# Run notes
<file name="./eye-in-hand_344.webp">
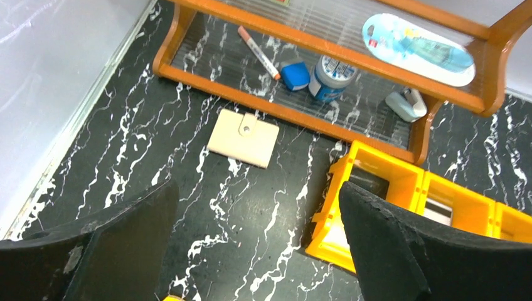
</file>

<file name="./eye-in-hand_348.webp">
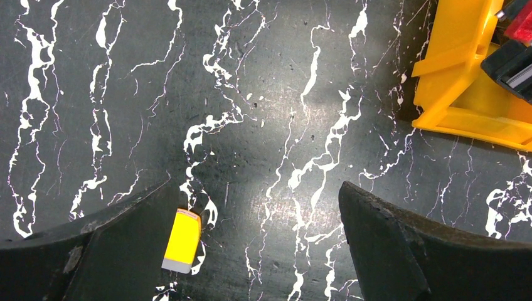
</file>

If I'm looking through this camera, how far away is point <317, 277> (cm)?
27.9 cm.

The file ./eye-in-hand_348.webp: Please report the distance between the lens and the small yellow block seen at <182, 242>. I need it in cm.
24.6 cm.

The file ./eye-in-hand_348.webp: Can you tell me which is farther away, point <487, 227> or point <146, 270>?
Point <487, 227>.

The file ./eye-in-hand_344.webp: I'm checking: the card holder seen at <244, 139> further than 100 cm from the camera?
No.

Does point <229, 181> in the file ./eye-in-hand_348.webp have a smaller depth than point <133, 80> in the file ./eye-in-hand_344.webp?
Yes.

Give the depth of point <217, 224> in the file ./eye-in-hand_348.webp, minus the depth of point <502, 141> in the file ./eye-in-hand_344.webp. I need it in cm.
-26.6 cm.

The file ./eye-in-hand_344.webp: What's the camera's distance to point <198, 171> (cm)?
44.5 cm.

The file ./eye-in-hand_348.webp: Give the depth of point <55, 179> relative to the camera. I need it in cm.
25.4 cm.

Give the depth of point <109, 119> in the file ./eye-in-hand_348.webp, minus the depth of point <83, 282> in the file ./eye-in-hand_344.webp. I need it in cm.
18.2 cm.

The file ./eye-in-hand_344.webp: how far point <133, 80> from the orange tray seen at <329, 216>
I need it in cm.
39.9 cm.

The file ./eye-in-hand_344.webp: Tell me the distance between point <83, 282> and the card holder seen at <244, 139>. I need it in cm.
38.6 cm.

